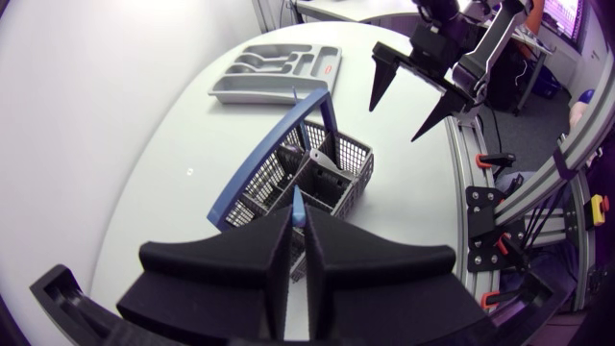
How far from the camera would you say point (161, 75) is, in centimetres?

Depth: 64.3 centimetres.

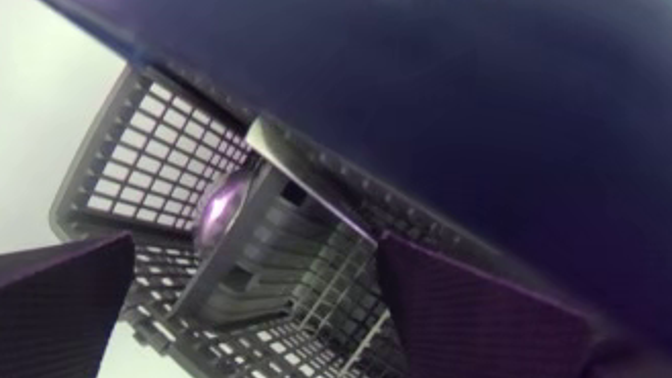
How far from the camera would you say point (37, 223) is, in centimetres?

Depth: 29.0 centimetres.

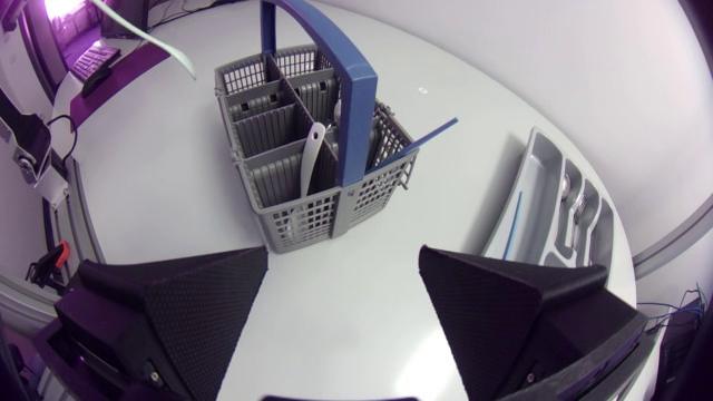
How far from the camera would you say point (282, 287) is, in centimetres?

Depth: 25.4 centimetres.

